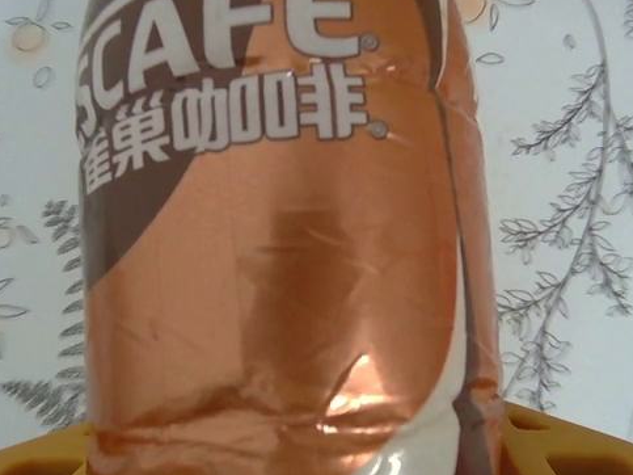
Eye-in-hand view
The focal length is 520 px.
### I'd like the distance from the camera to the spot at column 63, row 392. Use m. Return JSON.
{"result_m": 0.121}

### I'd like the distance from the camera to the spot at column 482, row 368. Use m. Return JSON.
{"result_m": 0.068}

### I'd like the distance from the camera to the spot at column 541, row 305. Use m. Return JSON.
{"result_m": 0.124}

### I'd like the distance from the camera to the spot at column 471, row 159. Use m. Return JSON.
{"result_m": 0.074}

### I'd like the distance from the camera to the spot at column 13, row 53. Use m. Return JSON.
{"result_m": 0.142}

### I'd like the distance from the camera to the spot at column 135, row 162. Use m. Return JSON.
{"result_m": 0.064}

